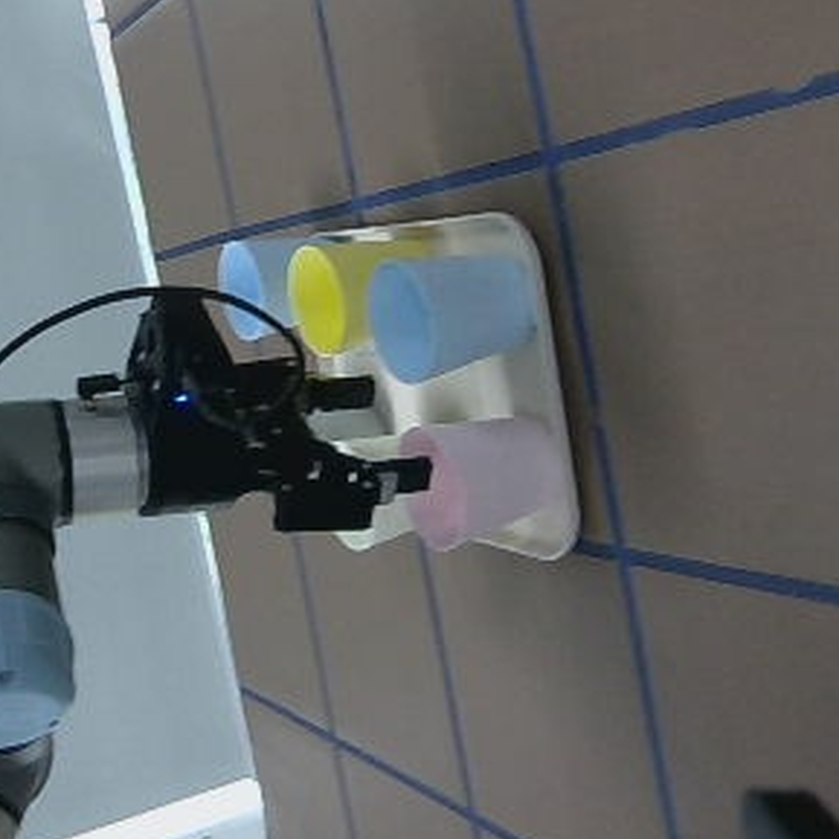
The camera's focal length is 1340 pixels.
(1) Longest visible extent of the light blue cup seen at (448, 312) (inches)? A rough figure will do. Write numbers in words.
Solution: four inches
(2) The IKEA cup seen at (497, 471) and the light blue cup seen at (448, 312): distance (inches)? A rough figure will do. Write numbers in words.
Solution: four inches
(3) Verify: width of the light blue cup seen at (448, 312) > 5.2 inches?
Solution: no
